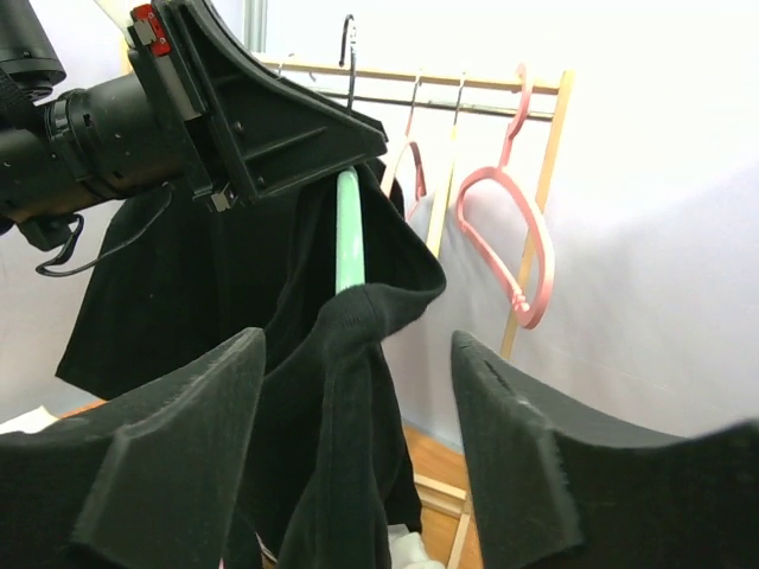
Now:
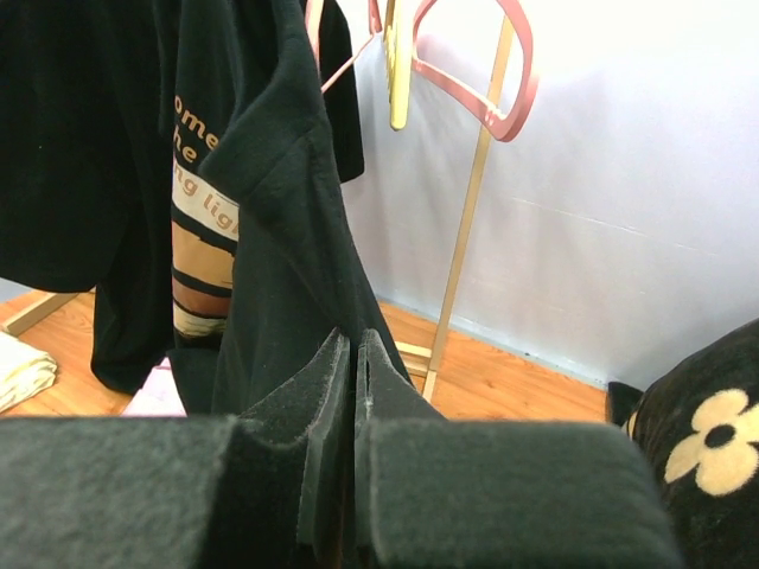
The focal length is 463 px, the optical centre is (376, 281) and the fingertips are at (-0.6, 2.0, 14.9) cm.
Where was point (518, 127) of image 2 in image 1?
[536, 318]
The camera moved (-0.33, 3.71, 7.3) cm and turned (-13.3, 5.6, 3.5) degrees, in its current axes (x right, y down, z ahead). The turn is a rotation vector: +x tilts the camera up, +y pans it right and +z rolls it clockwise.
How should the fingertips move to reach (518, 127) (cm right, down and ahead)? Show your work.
Match in image 1: (536, 318)
Lens distortion: small
Without the rotation = (536, 318) rotated by (13.3, -5.6, -3.5) degrees = (487, 202)
Disparity in y = 202 - 127 = 75 px
Pixels from centre = 202 - 281 = -79 px
Depth = (focal length * move down - pixels from centre * move ahead) / disparity = (463 * 3.71 - (-79) * 7.3) / 75 = (1717.73 - (-576.7)) / 75 = 2294.43 / 75 = 30.6 cm
Right of the camera = (x - centre x) * depth / focal length = (518 - 376) * 30.6 / 463 = 9.4 cm
Down from the camera = (y - centre y) * depth / focal length = (127 - 281) * 30.6 / 463 = -10.2 cm
From the fingertips = (right, down, depth) - fingertips = (9.4, -10.2, 30.6) - (-0.6, 2.0, 14.9) = (10.0, -12.2, 15.7) cm
Between the fingers? no
